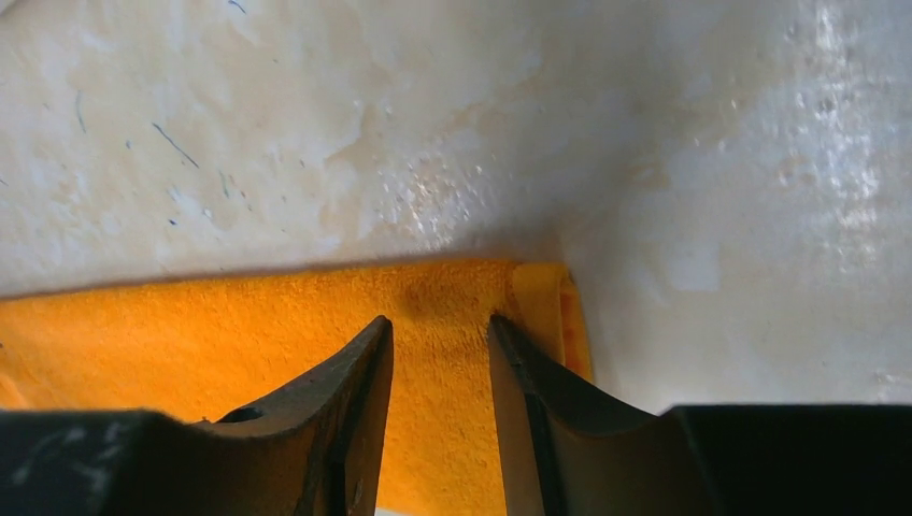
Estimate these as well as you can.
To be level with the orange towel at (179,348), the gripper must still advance 3.8 centimeters.
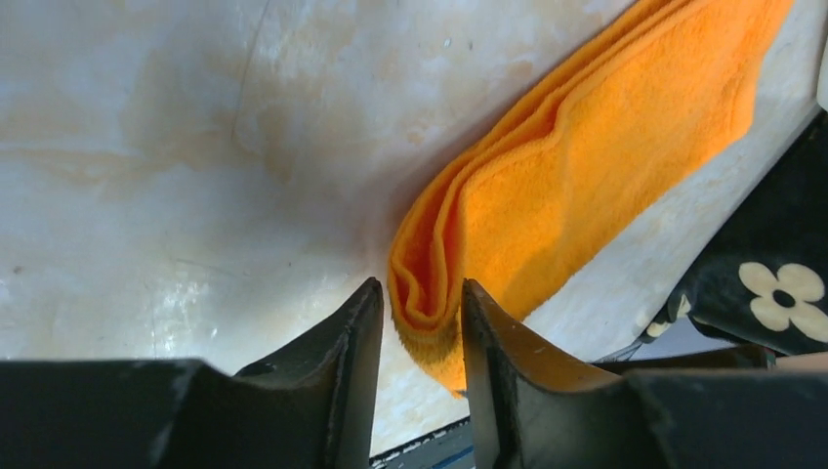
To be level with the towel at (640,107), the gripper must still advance 8.2 centimeters.
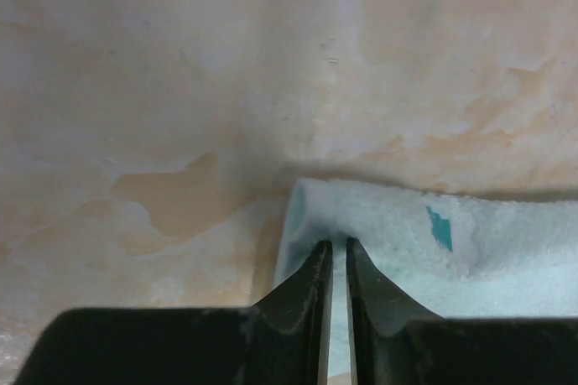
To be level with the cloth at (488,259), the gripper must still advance 2.7 centimeters.
